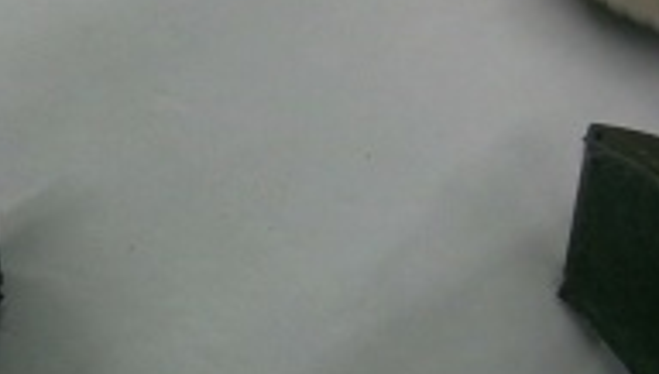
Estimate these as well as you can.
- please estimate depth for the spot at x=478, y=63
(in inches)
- Approximately 4.8in
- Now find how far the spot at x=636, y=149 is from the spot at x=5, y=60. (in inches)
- Approximately 3.5in
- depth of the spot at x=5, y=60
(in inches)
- Approximately 4.4in
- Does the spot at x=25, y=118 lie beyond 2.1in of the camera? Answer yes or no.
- Yes
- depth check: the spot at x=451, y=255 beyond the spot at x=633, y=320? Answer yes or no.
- Yes
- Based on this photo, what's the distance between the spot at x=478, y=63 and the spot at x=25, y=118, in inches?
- Approximately 2.8in
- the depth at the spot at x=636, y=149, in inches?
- Approximately 3.4in
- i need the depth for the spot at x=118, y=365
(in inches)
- Approximately 3.8in
